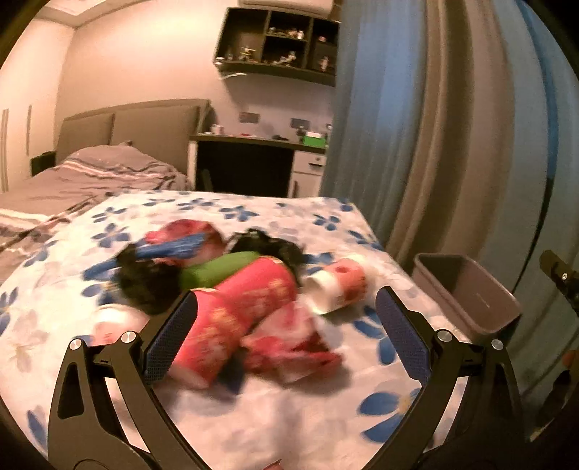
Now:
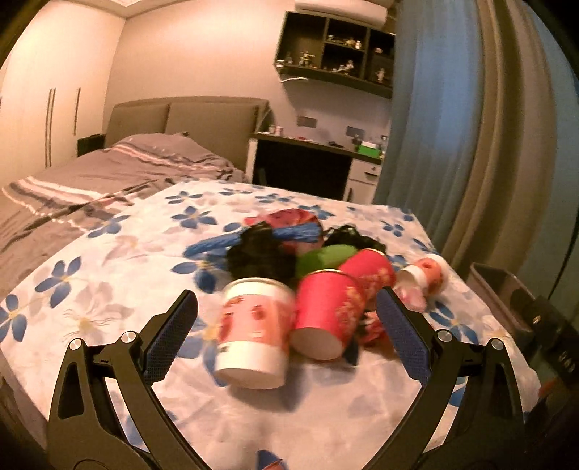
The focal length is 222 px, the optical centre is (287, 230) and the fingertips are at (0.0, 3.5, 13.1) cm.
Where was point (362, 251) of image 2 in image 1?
[257, 259]
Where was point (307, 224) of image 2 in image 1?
[193, 235]
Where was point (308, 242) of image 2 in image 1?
[182, 257]
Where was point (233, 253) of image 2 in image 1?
[120, 274]
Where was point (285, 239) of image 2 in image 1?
[157, 257]
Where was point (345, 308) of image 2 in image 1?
[206, 336]
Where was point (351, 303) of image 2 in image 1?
[217, 329]
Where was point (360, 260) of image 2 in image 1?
[250, 271]
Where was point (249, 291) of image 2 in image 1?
[104, 318]
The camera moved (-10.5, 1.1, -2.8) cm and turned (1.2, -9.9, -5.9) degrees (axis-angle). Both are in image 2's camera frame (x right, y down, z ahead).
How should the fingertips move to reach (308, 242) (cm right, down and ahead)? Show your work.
Match in image 1: (182, 257)
Lens distortion: too large to triangulate
Depth by eye ~ 27.3 cm
Right of the camera = (x - centre x) * depth / focal length = (308 - 287) * 27.3 / 222 = 2.6 cm
Down from the camera = (y - centre y) * depth / focal length = (242 - 230) * 27.3 / 222 = 1.5 cm
From the fingertips = (right, down, depth) - fingertips = (2.6, 1.5, 27.3) - (0.0, 3.5, 13.1) = (2.6, -2.0, 14.2) cm
Between the fingers? no
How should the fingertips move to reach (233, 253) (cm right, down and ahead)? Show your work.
Match in image 1: (120, 274)
Lens distortion: too large to triangulate
Depth by eye ~ 27.5 cm
Right of the camera ~ -6.8 cm
Down from the camera ~ 3.0 cm
From the fingertips = (right, down, depth) - fingertips = (-6.8, 3.0, 27.5) - (0.0, 3.5, 13.1) = (-6.8, -0.5, 14.4) cm
Between the fingers? no
